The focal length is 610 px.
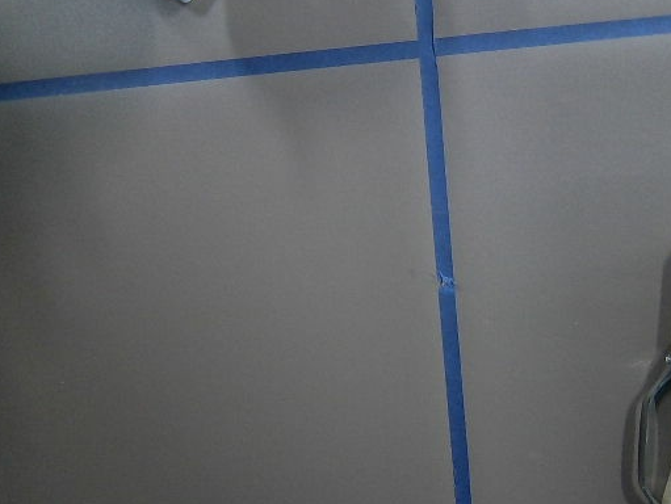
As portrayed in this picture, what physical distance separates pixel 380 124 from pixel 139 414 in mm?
227

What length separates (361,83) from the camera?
349 mm

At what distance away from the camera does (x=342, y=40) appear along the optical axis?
1.143 ft

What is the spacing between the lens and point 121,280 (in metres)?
0.371

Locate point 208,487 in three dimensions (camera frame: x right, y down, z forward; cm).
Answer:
(-7.9, 14.6, 37.7)

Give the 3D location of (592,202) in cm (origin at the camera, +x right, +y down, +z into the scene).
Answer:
(14.7, -2.8, 34.2)

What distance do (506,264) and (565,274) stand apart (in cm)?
3.5

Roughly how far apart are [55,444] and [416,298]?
24.1 cm

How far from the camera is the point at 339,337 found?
362 mm

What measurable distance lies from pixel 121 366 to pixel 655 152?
33.7cm

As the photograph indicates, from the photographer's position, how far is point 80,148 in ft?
1.204

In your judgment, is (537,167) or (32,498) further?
(32,498)

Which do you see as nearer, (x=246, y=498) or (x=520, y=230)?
(x=520, y=230)

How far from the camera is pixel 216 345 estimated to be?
1.212ft

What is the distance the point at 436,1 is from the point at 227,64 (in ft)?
0.400

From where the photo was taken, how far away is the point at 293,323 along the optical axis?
1.194 feet

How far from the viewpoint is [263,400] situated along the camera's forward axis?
369 millimetres

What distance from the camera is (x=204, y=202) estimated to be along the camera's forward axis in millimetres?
363

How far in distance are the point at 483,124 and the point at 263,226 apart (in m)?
0.139

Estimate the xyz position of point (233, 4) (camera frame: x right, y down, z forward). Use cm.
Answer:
(-5.7, -13.8, 35.3)

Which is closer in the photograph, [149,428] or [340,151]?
[340,151]
